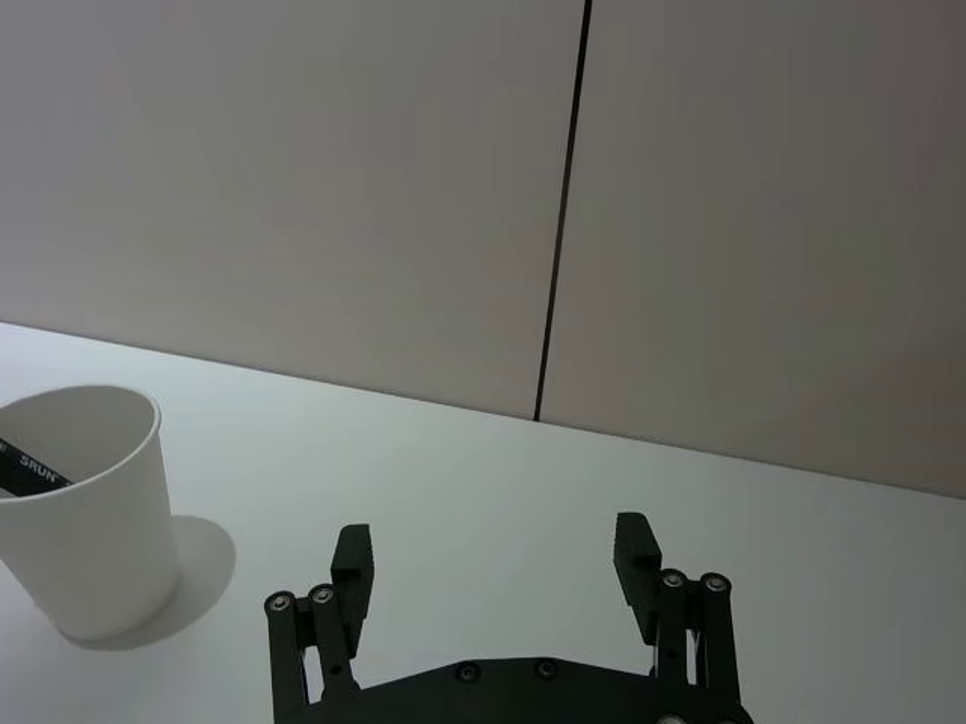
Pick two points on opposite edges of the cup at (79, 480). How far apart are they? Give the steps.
True span ≈ 14.1 cm
Opposite edges: (68, 389), (99, 637)
Span in pixels = √((99 - 68)² + (637 - 389)²) = 250 px
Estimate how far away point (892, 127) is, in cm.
38.2
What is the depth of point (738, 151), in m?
0.409
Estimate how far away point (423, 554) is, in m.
0.412
